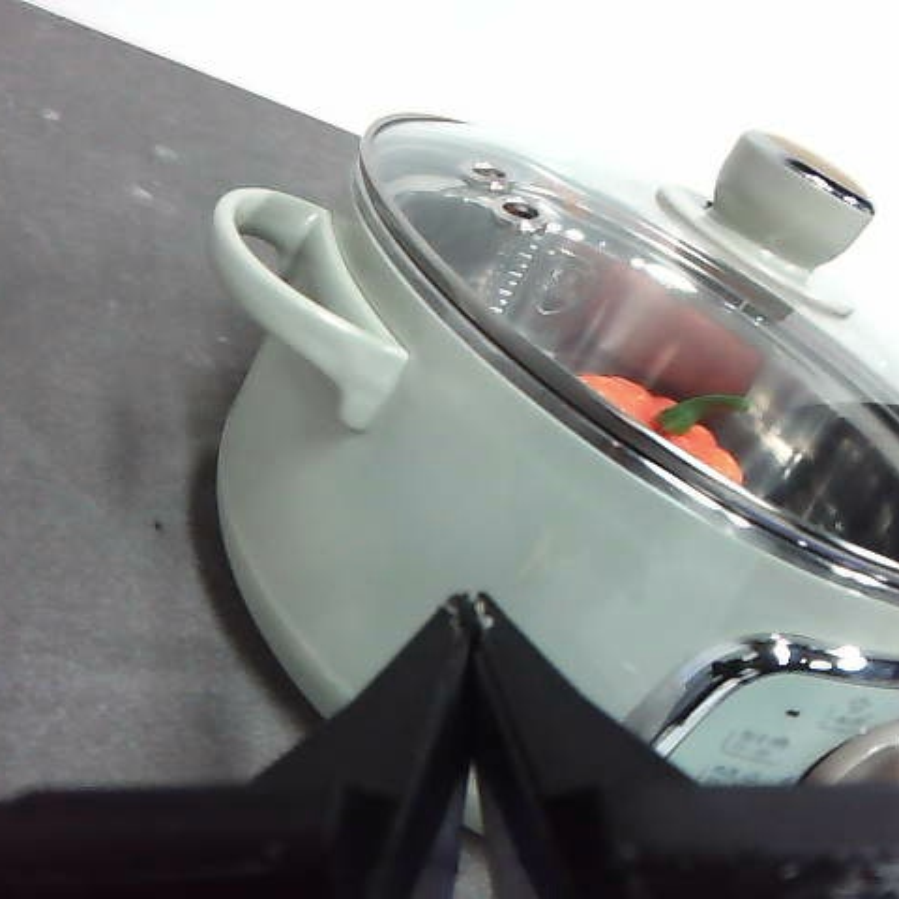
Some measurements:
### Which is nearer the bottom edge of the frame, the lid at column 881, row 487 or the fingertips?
The fingertips are closer to the bottom edge than the lid at column 881, row 487.

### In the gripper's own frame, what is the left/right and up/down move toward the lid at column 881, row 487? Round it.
It's 15 cm to the right and 5 cm down in the gripper's frame.

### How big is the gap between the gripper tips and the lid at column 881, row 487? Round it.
Distance is 24 cm.

